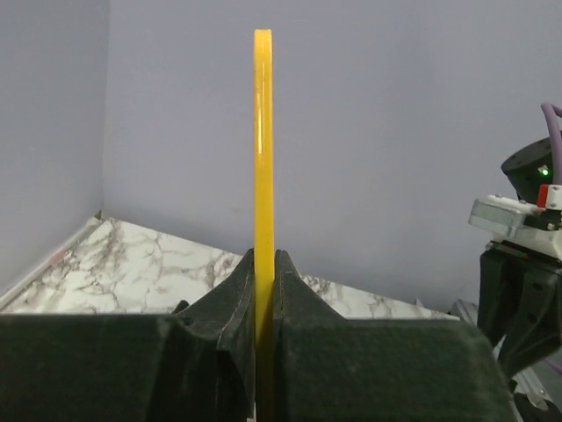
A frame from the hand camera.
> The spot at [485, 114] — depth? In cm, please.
approx. 53.5 centimeters
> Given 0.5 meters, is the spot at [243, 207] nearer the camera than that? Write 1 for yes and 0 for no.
0
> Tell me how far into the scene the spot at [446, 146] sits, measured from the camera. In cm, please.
approx. 56.3 centimeters
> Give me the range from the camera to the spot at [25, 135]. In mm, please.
approx. 421 millimeters
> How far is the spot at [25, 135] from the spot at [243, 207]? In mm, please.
approx. 345 millimeters
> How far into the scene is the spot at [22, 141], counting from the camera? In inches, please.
approx. 16.4 inches
